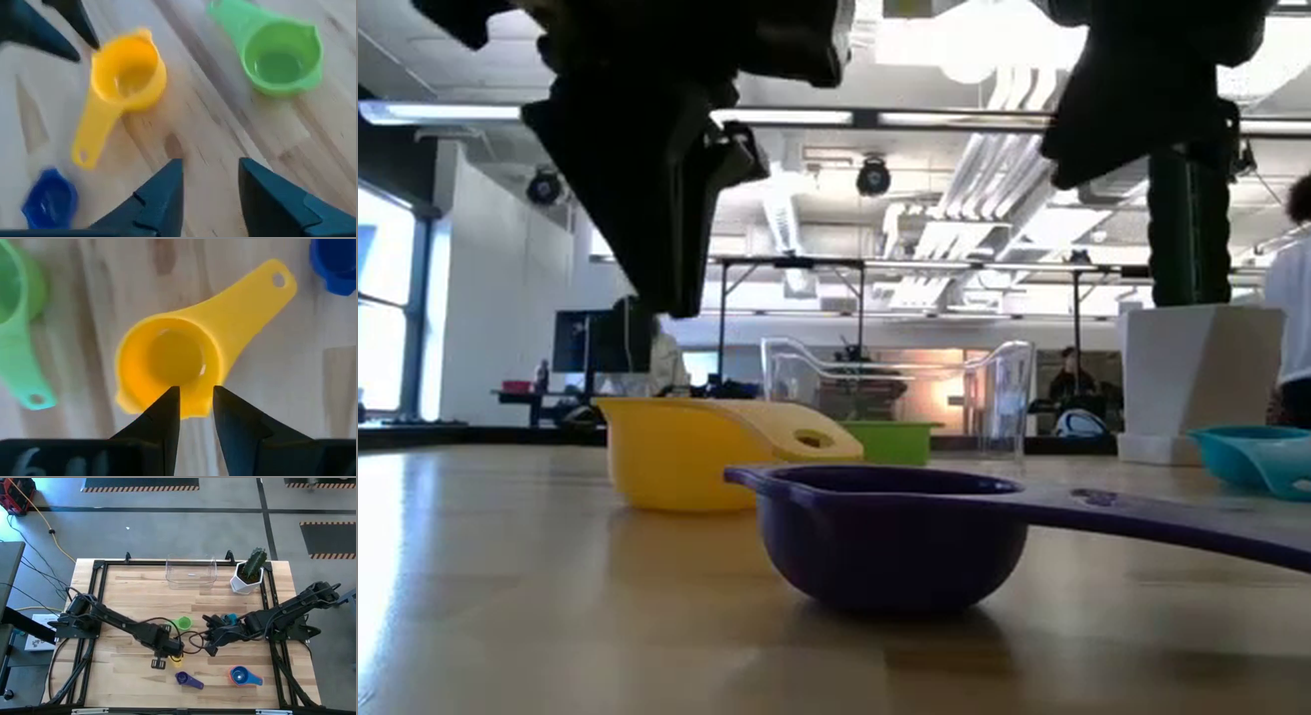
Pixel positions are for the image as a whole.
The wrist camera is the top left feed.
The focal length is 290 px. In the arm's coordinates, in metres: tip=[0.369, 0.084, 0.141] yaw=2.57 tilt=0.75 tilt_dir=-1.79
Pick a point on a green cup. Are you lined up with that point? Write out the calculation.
Green cup: at (280, 54)
Going straight down, the gripper lands at: (254, 198)
Offset right in the picture ≈ 0.034 m
Offset up in the picture ≈ 0.131 m
Picture right, in the arm's axes = (cos(yaw), sin(yaw)) = (cos(2.57), sin(2.57)) = (-0.841, 0.541)
Picture up, in the arm's axes = (-sin(yaw), cos(yaw)) = (-0.541, -0.841)
Move = offset right × picture right + offset up × picture up = 0.034 × (-0.841, 0.541) + 0.131 × (-0.541, -0.841) = (-0.099, -0.092) m
Target = tip + move = (0.369, 0.084) + (-0.099, -0.092) = (0.270, -0.008) m
Length of the move = √((-0.099)² + (-0.092)²) = 0.135 m
Lined up (within 0.02 m)? 0.135 ≥ 0.02, so no
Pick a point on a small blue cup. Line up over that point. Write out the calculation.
Small blue cup: at (49, 199)
Going straight down, the gripper lands at: (254, 198)
Offset right in the picture ≈ -0.200 m
Offset up in the picture ≈ 0.001 m
Picture right, in the arm's axes = (cos(yaw), sin(yaw)) = (cos(2.57), sin(2.57)) = (-0.841, 0.541)
Picture up, in the arm's axes = (-sin(yaw), cos(yaw)) = (-0.541, -0.841)
Move = offset right × picture right + offset up × picture up = -0.200 × (-0.841, 0.541) + 0.001 × (-0.541, -0.841) = (0.168, -0.109) m
Target = tip + move = (0.369, 0.084) + (0.168, -0.109) = (0.537, -0.025) m
Length of the move = √(0.168² + (-0.109)²) = 0.200 m
Lined up to begin with (within 0.02 m)? 0.200 ≥ 0.02, so no
